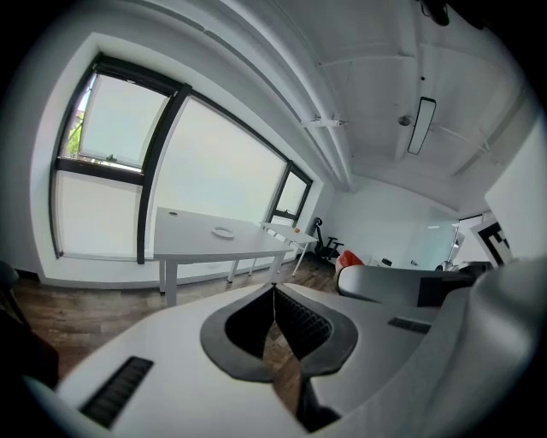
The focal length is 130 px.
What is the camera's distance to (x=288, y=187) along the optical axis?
2.065 m

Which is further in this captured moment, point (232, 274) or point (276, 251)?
point (232, 274)

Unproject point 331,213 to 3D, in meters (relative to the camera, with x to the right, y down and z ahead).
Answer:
(1.417, -0.135, 2.937)

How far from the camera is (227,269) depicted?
1419mm

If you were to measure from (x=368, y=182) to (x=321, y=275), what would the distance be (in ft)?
7.505

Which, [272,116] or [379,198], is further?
[379,198]

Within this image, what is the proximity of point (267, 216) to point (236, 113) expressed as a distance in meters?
1.389

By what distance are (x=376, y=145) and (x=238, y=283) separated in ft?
11.301

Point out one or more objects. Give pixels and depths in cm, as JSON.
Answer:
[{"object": "plate", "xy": [222, 232], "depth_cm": 75.0}]

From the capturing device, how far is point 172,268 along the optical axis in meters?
0.413

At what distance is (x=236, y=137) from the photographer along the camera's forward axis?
47.00 inches

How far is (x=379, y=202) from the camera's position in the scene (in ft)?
7.631

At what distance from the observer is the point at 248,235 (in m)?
0.878

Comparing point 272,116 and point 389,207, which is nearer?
point 272,116

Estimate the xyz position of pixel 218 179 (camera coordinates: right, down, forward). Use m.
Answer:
(-0.557, -0.414, 1.251)

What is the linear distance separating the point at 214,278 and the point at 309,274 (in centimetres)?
166.6

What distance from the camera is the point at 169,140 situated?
79.2cm

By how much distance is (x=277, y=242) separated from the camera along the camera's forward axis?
96.5cm
